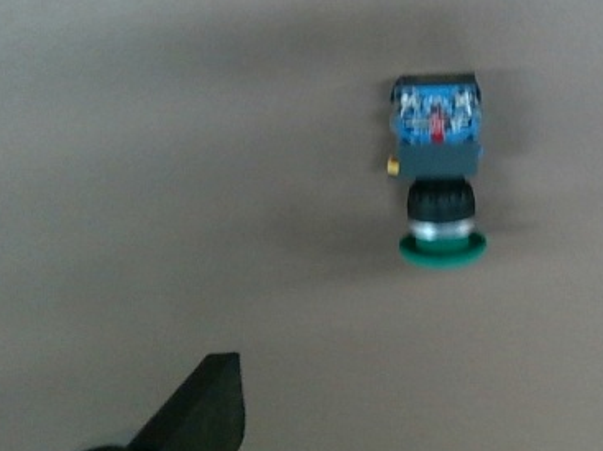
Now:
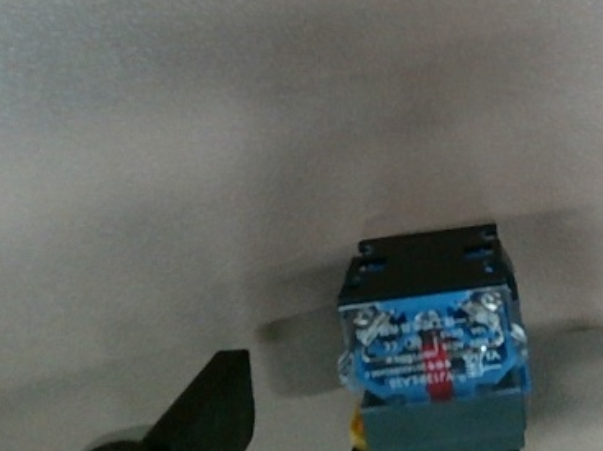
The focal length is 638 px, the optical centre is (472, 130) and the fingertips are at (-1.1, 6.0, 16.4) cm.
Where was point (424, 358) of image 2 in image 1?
[431, 120]
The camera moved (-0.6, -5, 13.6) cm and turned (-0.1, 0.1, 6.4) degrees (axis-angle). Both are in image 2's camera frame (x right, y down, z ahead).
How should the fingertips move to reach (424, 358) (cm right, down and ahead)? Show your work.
Same point in image 1: (431, 120)
Lens distortion: small
Corrected for the turn = (431, 120) rotated by (0.1, -0.1, -6.4) degrees = (429, 124)
Shift in y = 124 - 358 = -234 px
Pixels from centre = 124 - 130 = -6 px
Depth = (focal length * move down - pixels from centre * move ahead) / shift = (638 * (-5) - (-6) * 13.6) / (-234) = (-3190 - (-81.6)) / (-234) = -3108.4 / (-234) = 13.3 cm
Right of the camera = (x - centre x) * depth / focal length = (424 - 472) * 13.3 / 638 = -1.0 cm
Down from the camera = (y - centre y) * depth / focal length = (358 - 130) * 13.3 / 638 = 4.8 cm
Offset = (right, down, depth) - fingertips = (-1.0, 4.8, 13.3) - (-1.1, 6.0, 16.4) = (0.1, -1.2, -3.1) cm
Between the fingers? maybe
